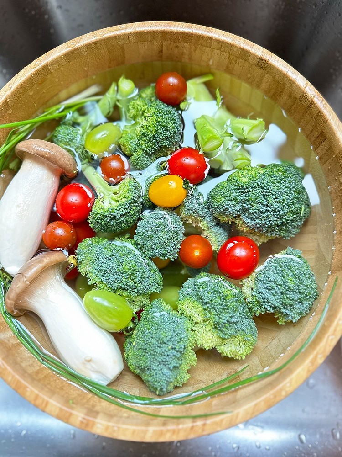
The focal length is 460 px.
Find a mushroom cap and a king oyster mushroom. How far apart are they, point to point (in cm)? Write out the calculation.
Mushroom cap: at (29, 276), depth ≈ 30.4 cm
King oyster mushroom: at (64, 317), depth ≈ 32.0 cm
Difference across the image ≈ 3.6 cm
Depth difference = 32.0 - 30.4 = 1.6 cm
Straight-line distance = sqrt(difference across the image^2 + depth difference^2) = sqrt(3.6^2 + 1.6^2) = 3.9 cm
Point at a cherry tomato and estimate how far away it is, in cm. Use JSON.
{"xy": [238, 257], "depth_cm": 32.5}
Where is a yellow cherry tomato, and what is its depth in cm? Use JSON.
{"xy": [167, 191], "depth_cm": 32.6}
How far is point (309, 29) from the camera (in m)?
0.373
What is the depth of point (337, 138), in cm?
30.2
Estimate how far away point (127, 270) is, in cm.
32.0
